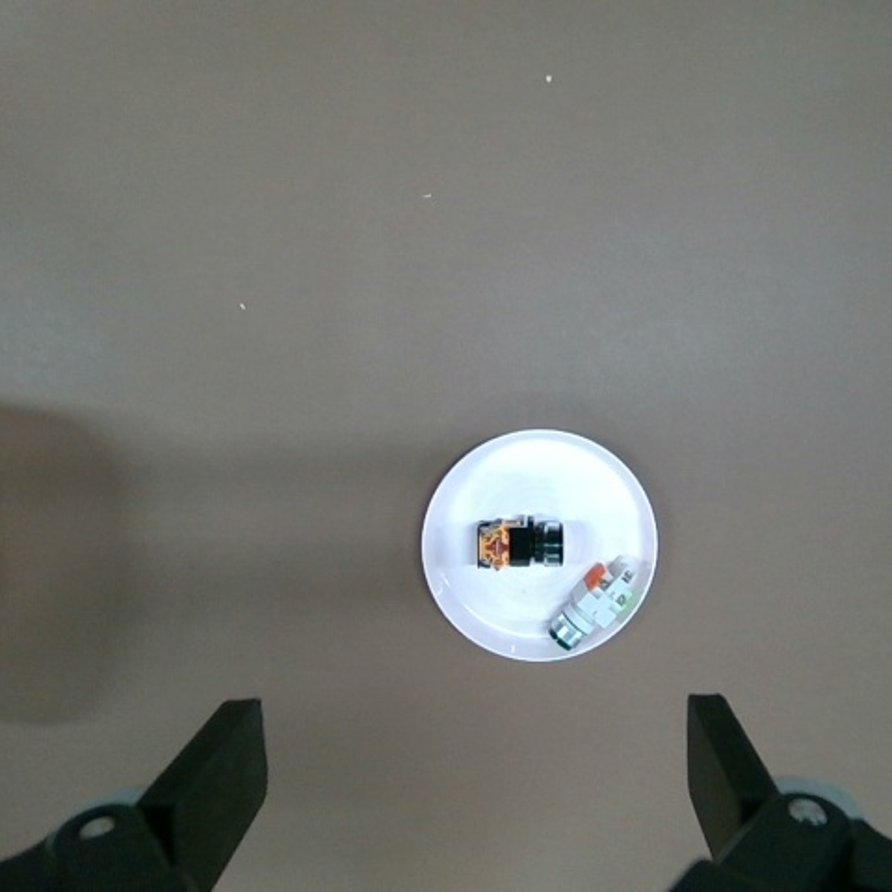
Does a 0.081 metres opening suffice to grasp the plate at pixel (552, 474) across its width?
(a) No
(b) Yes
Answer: a
